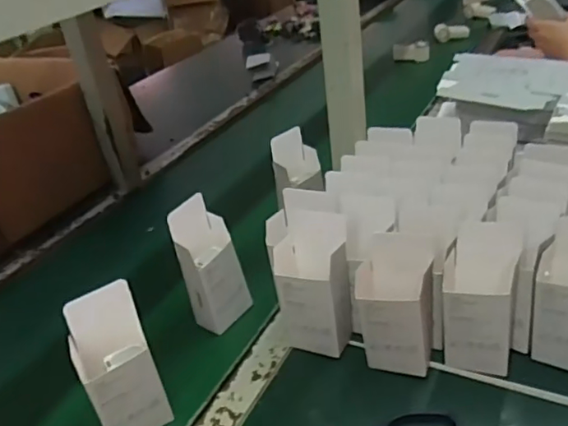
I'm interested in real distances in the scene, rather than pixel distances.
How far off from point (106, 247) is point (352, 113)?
16.66 inches

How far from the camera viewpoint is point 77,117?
0.945 m

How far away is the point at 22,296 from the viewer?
0.790 meters

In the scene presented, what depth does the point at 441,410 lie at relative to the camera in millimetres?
536

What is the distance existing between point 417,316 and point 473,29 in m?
1.351

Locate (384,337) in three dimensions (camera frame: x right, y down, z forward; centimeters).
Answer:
(10.2, 12.6, 56.7)

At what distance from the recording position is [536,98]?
0.772 metres

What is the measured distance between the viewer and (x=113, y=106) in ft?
3.125

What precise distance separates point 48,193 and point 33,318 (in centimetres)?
26.2

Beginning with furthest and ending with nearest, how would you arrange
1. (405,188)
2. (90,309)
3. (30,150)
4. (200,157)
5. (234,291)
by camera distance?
1. (200,157)
2. (30,150)
3. (234,291)
4. (405,188)
5. (90,309)

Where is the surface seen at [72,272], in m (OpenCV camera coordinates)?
(-0.298, 0.084, 0.816)

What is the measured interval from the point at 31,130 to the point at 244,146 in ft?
1.247

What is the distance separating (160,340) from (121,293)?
0.534 feet

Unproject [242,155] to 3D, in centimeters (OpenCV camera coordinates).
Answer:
(-7.9, -10.9, 107.9)

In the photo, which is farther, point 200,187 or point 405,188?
point 200,187

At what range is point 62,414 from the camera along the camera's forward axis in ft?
1.987

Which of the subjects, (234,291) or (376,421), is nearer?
(376,421)

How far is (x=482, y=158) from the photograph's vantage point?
657mm

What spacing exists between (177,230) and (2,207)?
15.21 inches

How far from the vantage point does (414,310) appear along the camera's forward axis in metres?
0.538

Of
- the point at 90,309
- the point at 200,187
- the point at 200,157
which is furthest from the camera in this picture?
the point at 200,157

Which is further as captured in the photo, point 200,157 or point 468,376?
point 200,157

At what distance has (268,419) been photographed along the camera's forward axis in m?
0.562
